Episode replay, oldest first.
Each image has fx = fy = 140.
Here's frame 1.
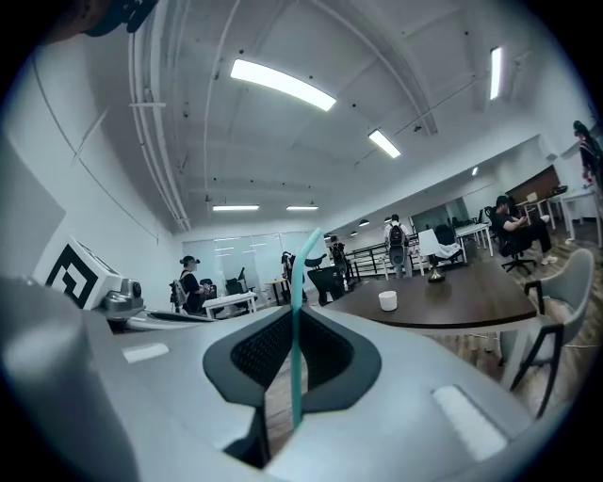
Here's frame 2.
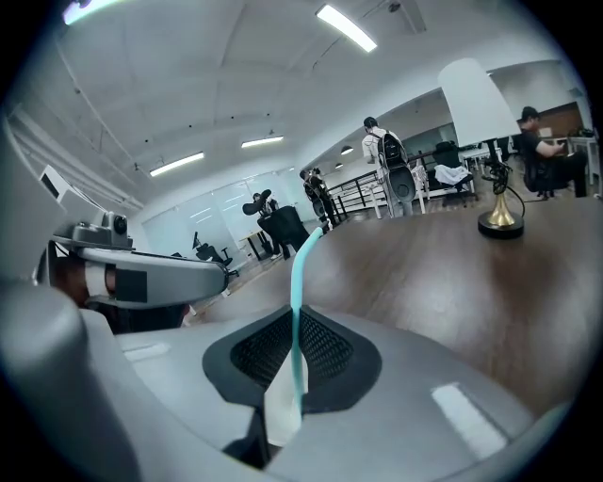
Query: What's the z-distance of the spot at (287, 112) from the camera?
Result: 3.29 m
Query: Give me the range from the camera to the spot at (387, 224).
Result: 0.52 m
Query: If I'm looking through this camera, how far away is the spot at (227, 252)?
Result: 3.70 m
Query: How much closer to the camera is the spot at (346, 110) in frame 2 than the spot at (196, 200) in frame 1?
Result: 1.14 m
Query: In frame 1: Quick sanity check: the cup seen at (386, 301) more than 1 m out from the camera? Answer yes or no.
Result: no
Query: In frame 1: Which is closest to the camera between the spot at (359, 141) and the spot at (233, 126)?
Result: the spot at (233, 126)
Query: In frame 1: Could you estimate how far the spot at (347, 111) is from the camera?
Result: 2.14 m
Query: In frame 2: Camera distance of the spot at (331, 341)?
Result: 0.06 m
